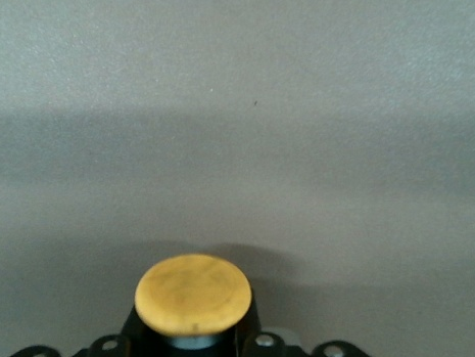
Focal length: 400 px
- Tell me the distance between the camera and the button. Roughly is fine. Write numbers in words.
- thirteen centimetres
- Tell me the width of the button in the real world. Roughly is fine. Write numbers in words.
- four centimetres
